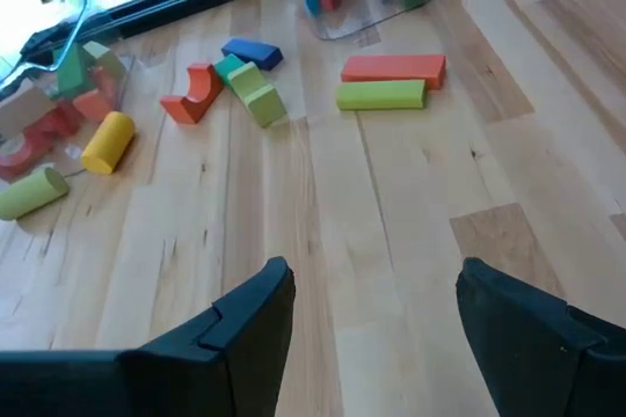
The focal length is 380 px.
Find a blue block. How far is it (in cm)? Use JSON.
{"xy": [257, 52], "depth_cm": 39.7}
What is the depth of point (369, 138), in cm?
31.0
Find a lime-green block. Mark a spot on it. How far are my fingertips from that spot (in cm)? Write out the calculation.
Where the fingertips would meet: pixel (374, 277), depth: about 11.0 cm
Lime-green block: pixel (376, 94), depth: about 31.9 cm
Ahead = object depth - fingertip depth = 31.9 - 11.0 = 20.9 cm
Right of the fingertips: about 2.1 cm
Down from the fingertips: about -11.9 cm
Straight-line distance = sqrt(ahead^2 + right^2 + down^2) = sqrt(20.9^2 + 2.1^2 + (-11.9)^2) = 24.1 cm
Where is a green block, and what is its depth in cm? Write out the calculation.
Pixel: (247, 79)
Edge pixels: (233, 87), (260, 71)
Size in the image = sqrt((260 - 233)^2 + (87 - 71)^2) = 31 px
Real size: about 3.0 cm
Distance = focal length * real size / size in the image = 380 * 3.0 / 31 = 36.8 cm
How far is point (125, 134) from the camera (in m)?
0.382
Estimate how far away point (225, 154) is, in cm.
34.5
